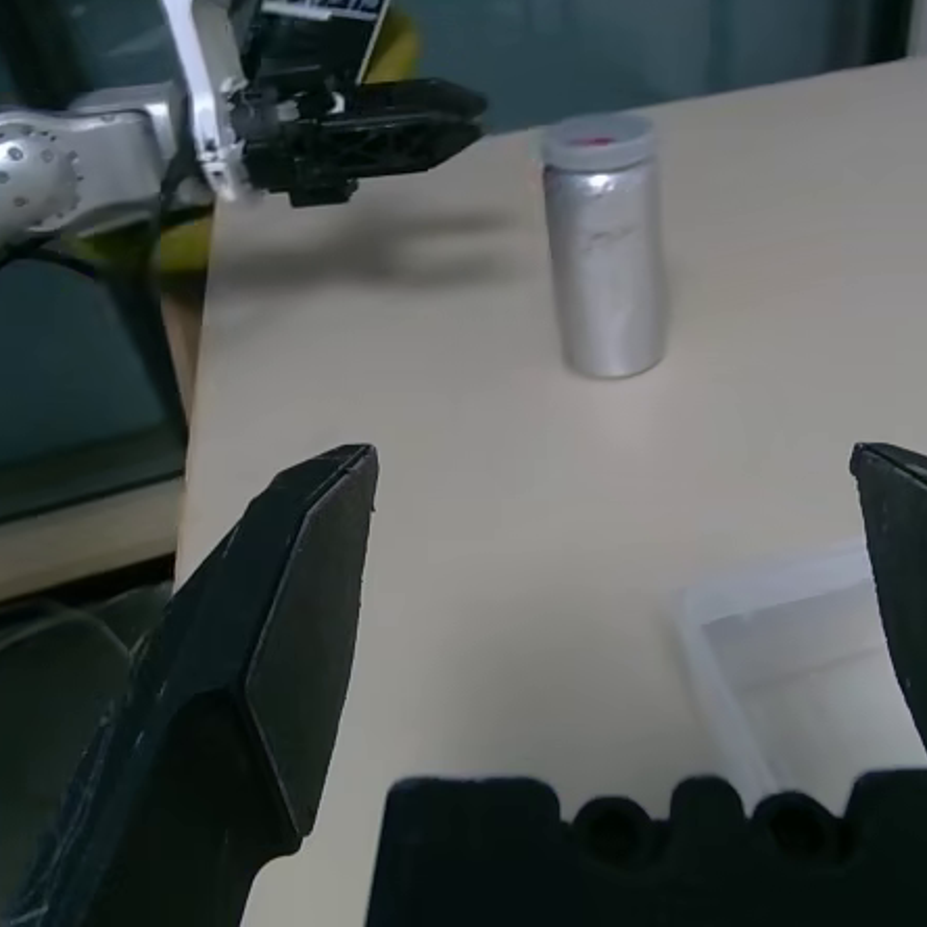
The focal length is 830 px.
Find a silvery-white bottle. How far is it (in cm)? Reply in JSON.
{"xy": [600, 176], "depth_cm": 35.0}
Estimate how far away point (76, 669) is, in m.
1.143
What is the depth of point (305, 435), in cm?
39.4
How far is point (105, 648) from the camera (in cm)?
117.1
